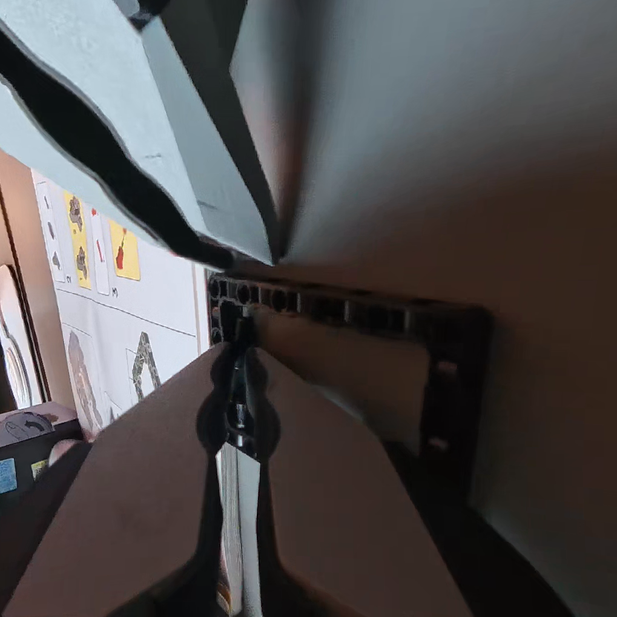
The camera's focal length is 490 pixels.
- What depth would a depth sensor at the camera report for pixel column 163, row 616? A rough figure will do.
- 6cm
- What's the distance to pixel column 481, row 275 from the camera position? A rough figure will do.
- 9cm
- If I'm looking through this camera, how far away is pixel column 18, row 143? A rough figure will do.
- 12cm
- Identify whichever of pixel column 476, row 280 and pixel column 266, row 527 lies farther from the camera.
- pixel column 476, row 280
